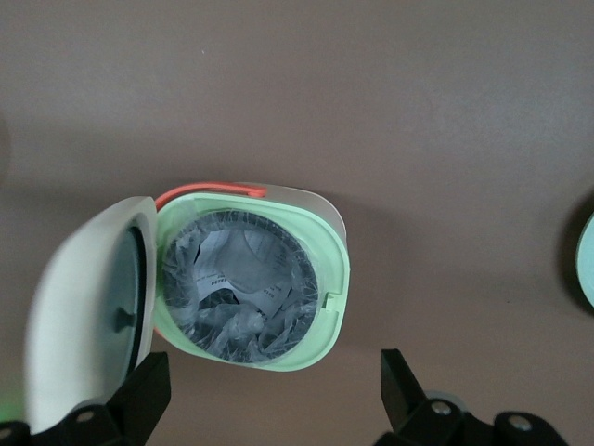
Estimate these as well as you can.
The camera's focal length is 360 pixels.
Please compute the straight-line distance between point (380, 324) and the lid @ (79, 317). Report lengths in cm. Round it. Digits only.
37
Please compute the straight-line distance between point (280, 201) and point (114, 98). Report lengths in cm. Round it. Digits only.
32
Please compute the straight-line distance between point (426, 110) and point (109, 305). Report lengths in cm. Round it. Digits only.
39
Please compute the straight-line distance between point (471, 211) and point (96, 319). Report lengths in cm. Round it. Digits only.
41
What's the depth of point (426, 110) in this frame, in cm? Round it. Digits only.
43
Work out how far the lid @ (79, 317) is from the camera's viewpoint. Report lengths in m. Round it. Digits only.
0.21
